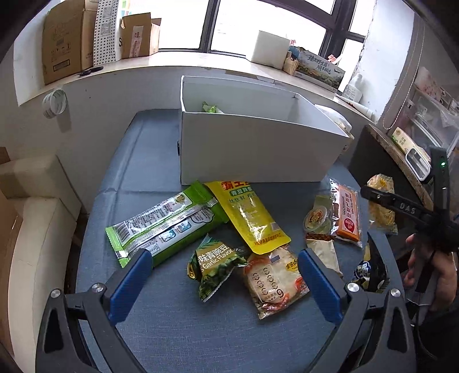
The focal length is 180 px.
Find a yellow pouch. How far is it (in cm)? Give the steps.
Position in the image: (249, 218)
Endpoints: (223, 181), (274, 249)
Size in pixels = √((274 - 223)² + (249 - 181)²) = 85 px
Physical size ≈ 11.4 cm
Depth = focal length × physical size / size in pixels = 180 × 11.4 / 85 = 24.1 cm
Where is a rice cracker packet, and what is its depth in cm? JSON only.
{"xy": [272, 281], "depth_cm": 17.8}
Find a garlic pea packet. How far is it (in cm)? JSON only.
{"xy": [215, 267], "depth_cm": 16.0}
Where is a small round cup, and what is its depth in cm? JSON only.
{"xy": [315, 219], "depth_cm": 24.0}
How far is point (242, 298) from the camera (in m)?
0.178
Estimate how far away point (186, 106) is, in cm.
35.0
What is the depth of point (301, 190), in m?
0.311
